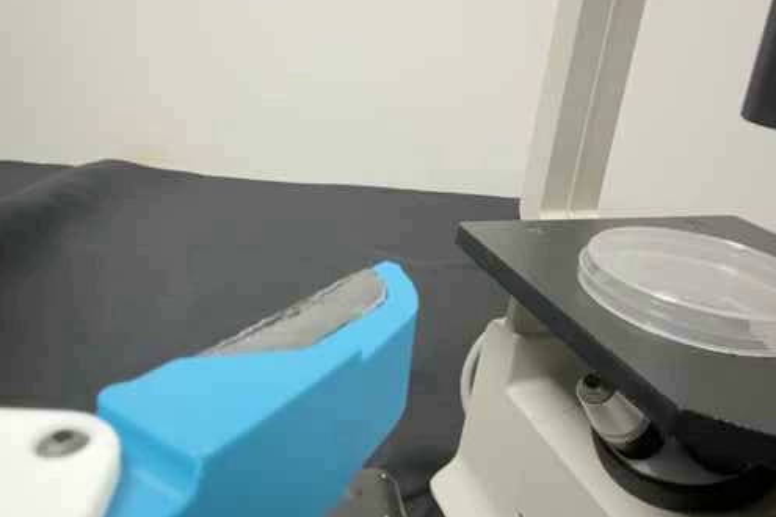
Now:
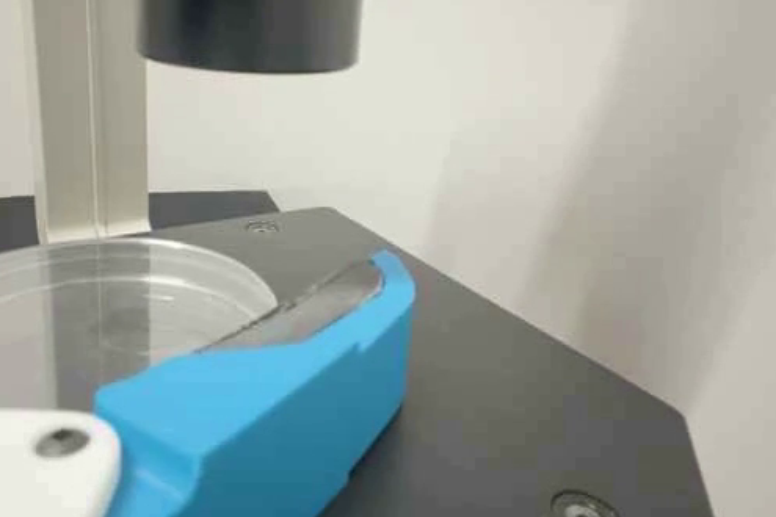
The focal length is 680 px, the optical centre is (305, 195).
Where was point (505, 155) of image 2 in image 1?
out of view
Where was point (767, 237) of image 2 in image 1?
out of view
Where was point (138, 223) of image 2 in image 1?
[589, 212]
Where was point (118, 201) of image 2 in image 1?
[582, 194]
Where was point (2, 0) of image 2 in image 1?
[372, 70]
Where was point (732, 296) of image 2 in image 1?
out of view
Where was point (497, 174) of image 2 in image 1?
out of view
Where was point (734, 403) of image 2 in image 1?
out of view
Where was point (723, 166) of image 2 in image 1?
out of view
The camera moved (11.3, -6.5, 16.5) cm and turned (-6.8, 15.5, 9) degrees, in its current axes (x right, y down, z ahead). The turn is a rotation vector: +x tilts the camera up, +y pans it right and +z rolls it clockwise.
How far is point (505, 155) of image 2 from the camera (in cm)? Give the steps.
In image 1: out of view, so can't triangulate
Depth by eye ≈ 32.2 cm
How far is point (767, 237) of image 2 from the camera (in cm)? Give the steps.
In image 1: out of view, so can't triangulate
Depth by eye ≈ 21.3 cm
